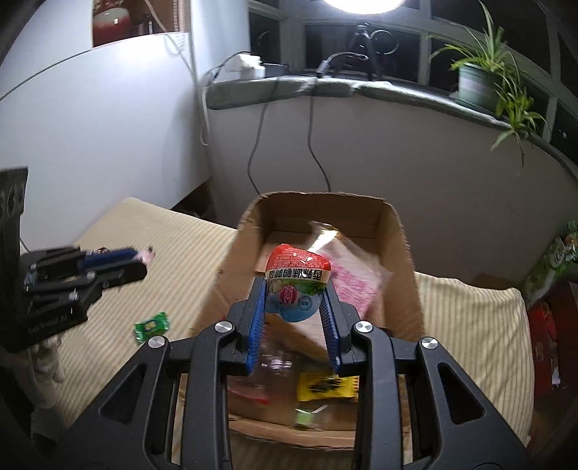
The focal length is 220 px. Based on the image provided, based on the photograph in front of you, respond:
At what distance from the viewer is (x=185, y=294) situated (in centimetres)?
24.5

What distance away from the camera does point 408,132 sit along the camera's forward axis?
0.40m

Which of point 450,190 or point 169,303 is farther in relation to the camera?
point 450,190

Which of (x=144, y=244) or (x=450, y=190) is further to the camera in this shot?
(x=450, y=190)

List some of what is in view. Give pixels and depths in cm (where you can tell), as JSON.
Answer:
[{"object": "green bag", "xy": [556, 260]}, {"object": "pink-printed bag", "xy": [356, 286], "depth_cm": 18.3}, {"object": "green candy", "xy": [152, 325], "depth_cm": 20.3}, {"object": "yellow wrapper", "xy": [327, 389], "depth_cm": 14.2}, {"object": "open cardboard box", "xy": [405, 260], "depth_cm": 19.6}, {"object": "red-and-blue packet", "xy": [297, 280], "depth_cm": 10.7}]

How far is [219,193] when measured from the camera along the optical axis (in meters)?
0.75

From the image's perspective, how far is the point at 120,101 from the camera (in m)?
0.35

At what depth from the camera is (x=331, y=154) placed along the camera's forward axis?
51.0cm

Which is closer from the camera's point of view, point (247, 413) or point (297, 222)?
point (247, 413)

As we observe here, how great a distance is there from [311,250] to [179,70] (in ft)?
2.08

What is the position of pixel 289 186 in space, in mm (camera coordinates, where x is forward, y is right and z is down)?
(609, -1, -117)

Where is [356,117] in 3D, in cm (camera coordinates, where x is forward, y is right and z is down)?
(43.0, 14.5, -24.3)

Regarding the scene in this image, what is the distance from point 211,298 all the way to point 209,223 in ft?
0.63

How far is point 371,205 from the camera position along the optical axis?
27.0 centimetres

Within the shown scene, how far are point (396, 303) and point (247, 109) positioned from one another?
55.0 centimetres

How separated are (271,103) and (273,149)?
0.12 metres

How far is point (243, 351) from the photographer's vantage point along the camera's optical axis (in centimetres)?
6.6

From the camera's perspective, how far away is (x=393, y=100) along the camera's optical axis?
373 mm
